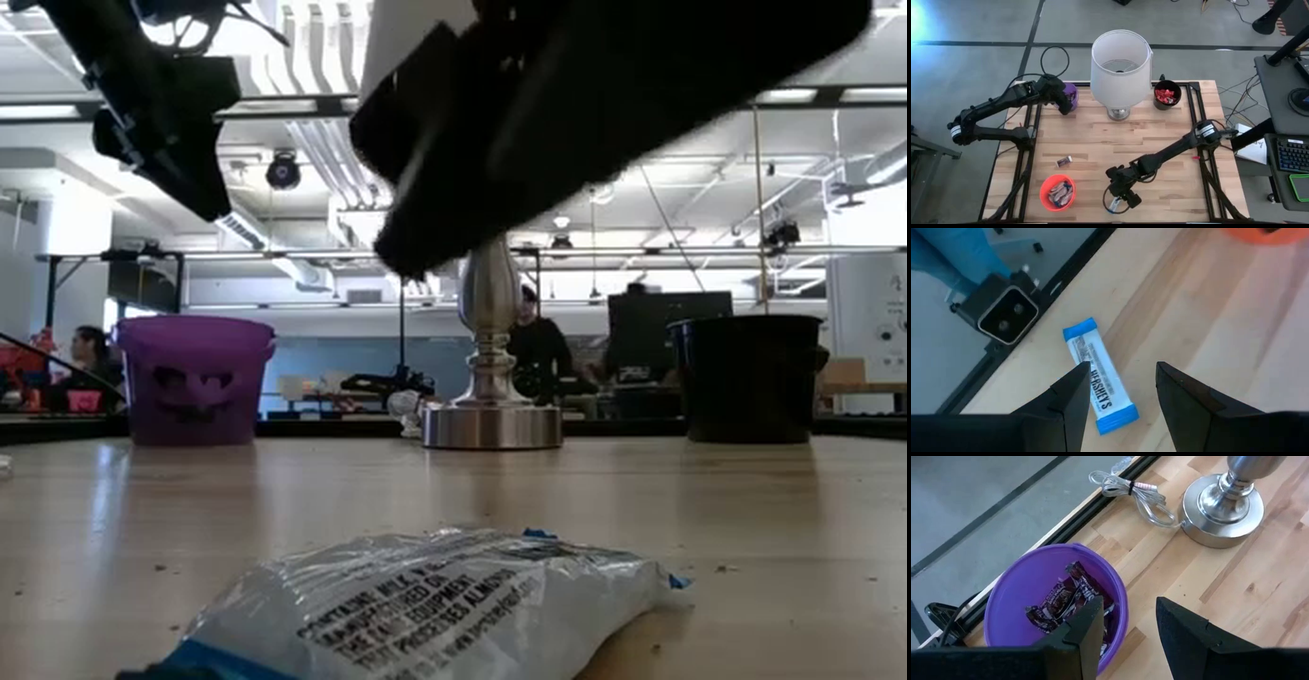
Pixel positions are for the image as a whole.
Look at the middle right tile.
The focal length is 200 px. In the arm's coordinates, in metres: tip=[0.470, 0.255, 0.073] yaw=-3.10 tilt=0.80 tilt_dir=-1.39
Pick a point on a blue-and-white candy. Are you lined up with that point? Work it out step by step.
Blue-and-white candy: at (1099, 380)
Spot straight below the gripper: (1132, 393)
Gap right in the image ≈ -0.026 m
Gap up in the image ≈ 0.008 m
Image right, in the arm's axes = (cos(yaw), sin(yaw)) = (cos(-3.10), sin(-3.10)) = (-0.999, -0.042)
Image up, in the arm's axes = (-sin(yaw), cos(yaw)) = (0.042, -0.999)
Move = gap right * image right + gap up * image up = -0.026 * (-0.999, -0.042) + 0.008 * (0.042, -0.999) = (0.026, -0.007) m
New position = tip + move = (0.470, 0.255) + (0.026, -0.007) = (0.496, 0.248) m
Length of the move = sqrt(0.026^2 + (-0.007)^2) = 0.027 m
Lined up (within 0.02 m)? 0.027 >= 0.02, so no
